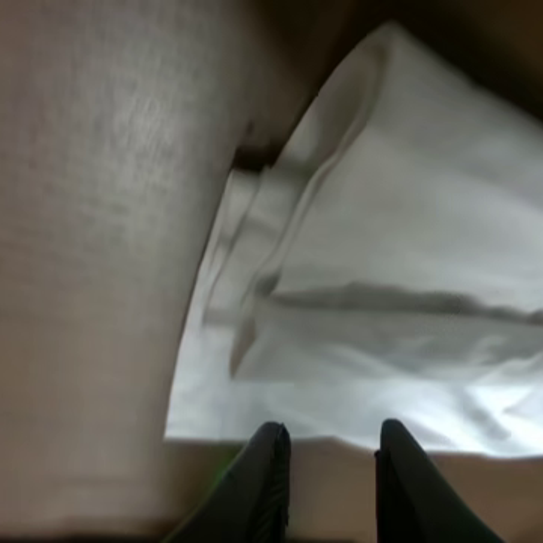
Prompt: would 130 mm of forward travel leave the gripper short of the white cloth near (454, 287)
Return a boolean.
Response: False

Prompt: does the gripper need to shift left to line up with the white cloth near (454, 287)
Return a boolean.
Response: False

